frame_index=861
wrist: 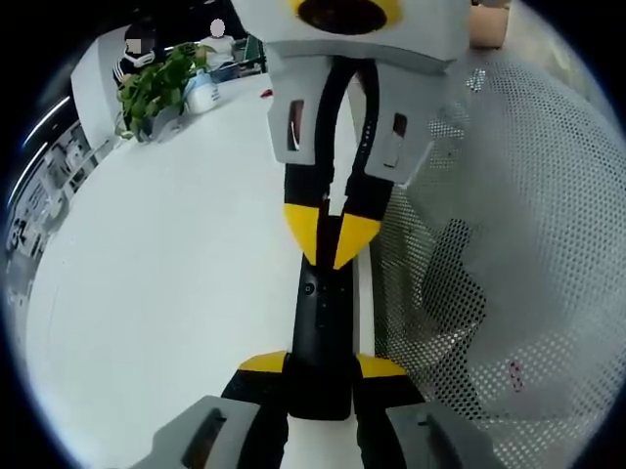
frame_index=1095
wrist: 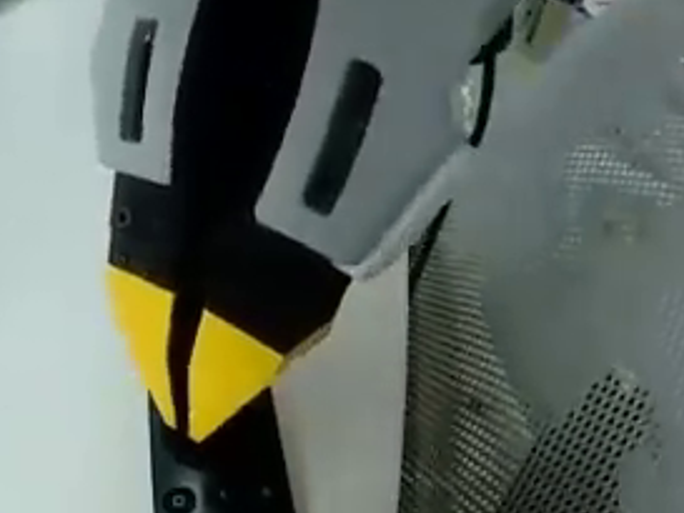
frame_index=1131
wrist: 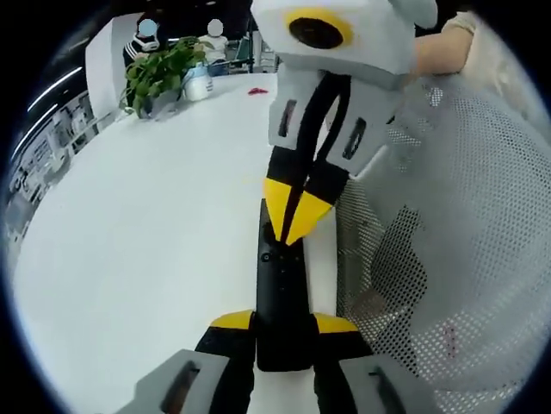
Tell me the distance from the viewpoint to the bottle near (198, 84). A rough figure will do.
Looks like 45 centimetres.
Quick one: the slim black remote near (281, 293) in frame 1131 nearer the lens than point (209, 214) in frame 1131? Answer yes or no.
yes
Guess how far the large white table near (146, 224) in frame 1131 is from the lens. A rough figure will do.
17 centimetres.
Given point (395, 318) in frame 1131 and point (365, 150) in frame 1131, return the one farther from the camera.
It's point (395, 318) in frame 1131.
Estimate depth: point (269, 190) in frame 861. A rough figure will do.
Depth: 22 centimetres.
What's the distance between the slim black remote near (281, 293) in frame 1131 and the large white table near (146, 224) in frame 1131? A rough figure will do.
Around 18 centimetres, point to point.
